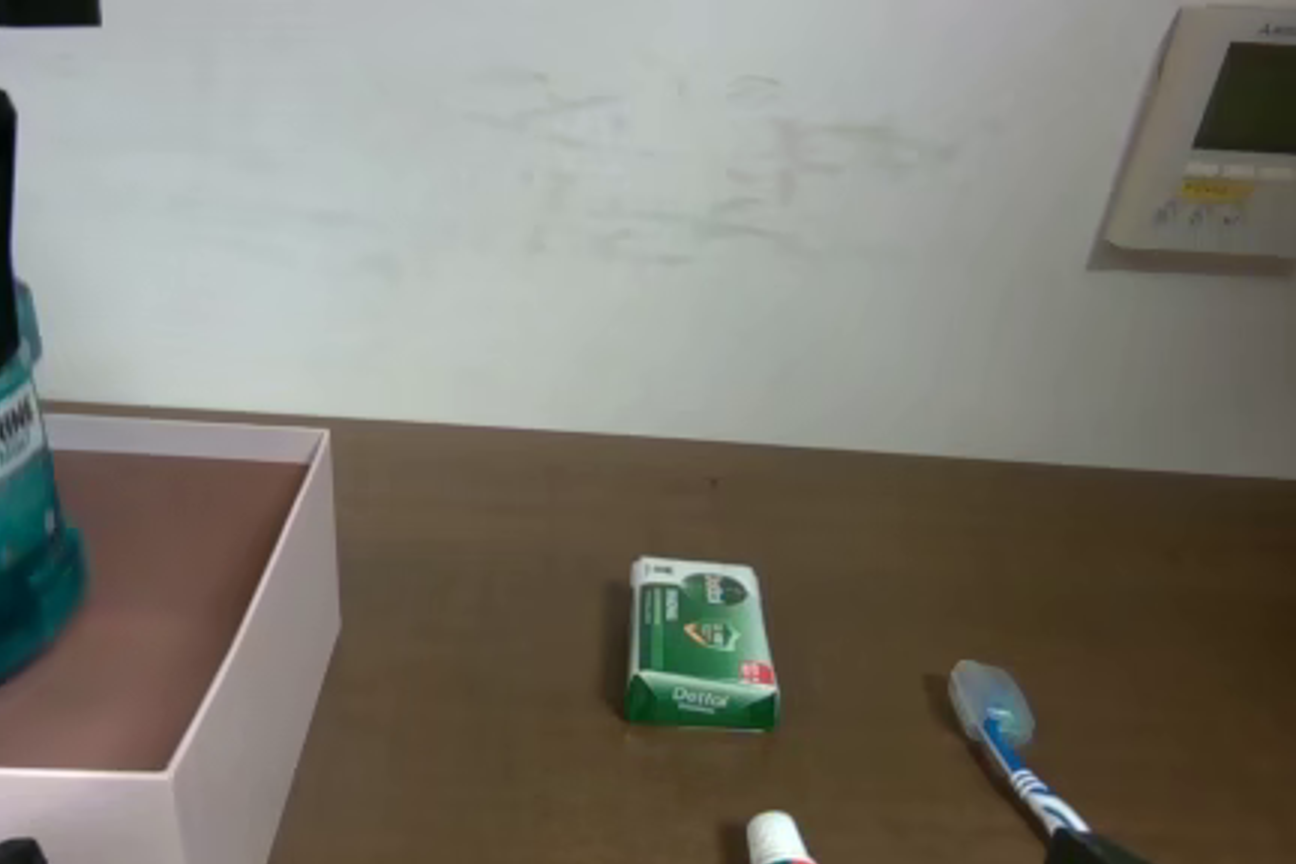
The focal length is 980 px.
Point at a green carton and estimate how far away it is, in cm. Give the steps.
Pixel: (697, 649)
Endpoints: (631, 640), (766, 647)
Size in the image = √((766 - 631)² + (647 - 640)²) = 135 px
True size ≈ 5.3 cm
Distance = focal length · true size / size in the image = 980 · 5.3 / 135 = 38.5 cm
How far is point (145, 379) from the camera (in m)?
0.620
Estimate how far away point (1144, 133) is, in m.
0.544
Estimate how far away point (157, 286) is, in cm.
59.0
